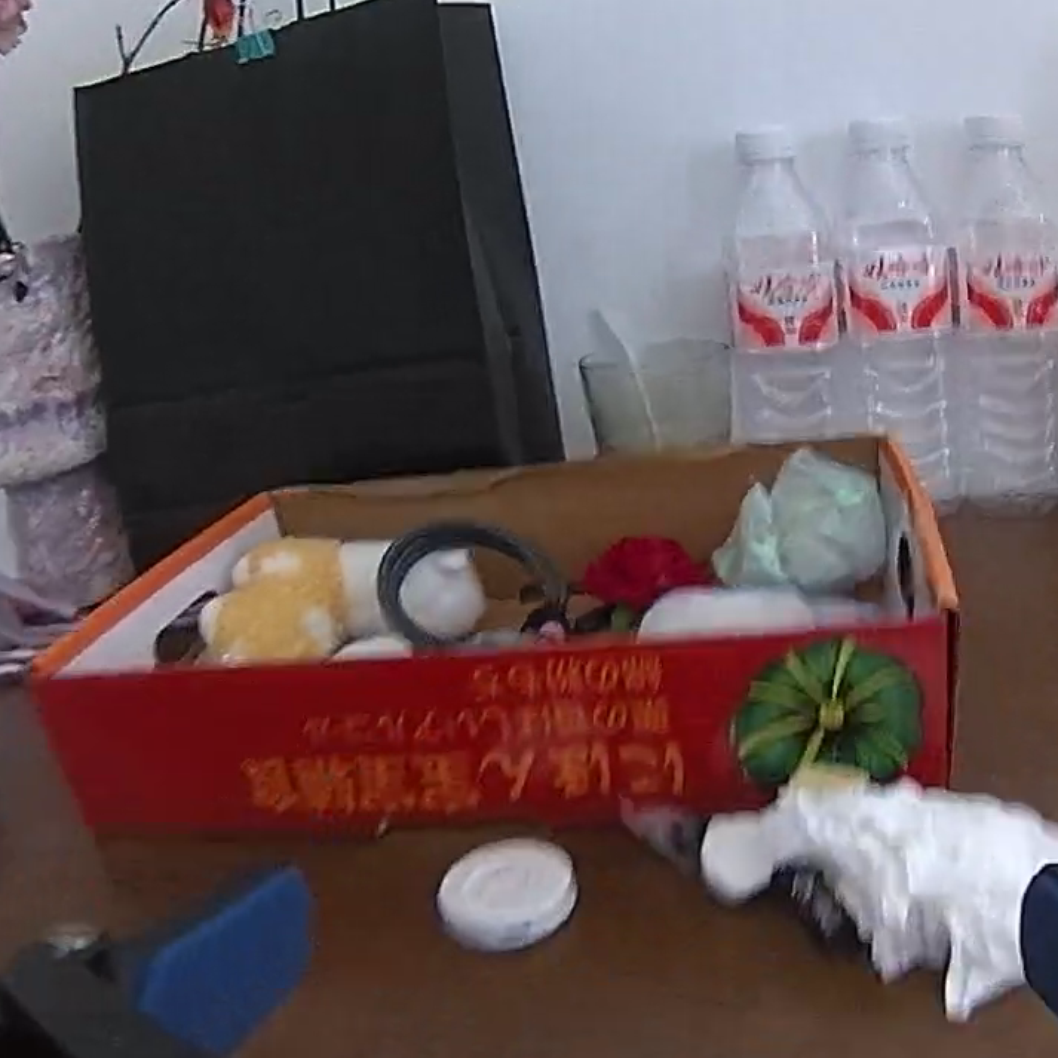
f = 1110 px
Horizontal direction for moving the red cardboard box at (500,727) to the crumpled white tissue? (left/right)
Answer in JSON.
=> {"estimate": "right"}
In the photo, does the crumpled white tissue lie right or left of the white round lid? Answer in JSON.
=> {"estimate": "right"}
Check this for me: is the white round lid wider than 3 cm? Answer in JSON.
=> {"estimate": true}
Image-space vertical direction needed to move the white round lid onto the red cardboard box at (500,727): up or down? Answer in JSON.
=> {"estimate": "up"}
